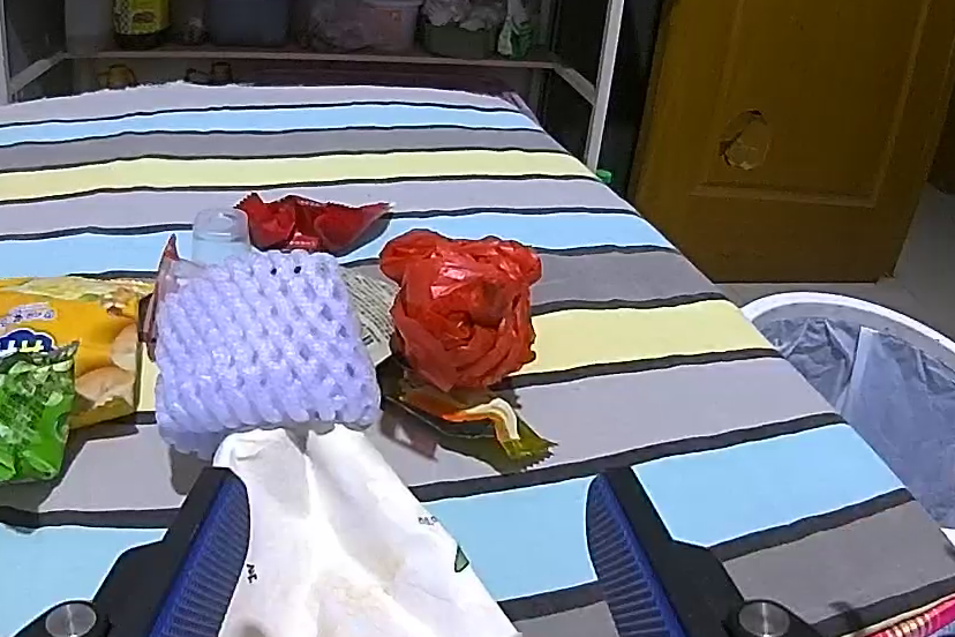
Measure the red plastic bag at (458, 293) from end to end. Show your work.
True size ≈ 4.9 cm
Edges: (449, 391), (463, 240)
Size in the image = √((463 − 449)² + (391 − 240)²) = 152 px
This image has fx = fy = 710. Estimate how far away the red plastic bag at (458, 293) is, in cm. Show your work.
Distance = focal length × true size / size in the image = 710 × 4.9 / 152 = 22.9 cm
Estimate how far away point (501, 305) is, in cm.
23.0
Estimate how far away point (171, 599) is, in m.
0.081
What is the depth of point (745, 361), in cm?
30.9
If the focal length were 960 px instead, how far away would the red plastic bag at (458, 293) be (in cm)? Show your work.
Distance = focal length × true size / size in the image = 960 × 4.9 / 152 = 30.9 cm
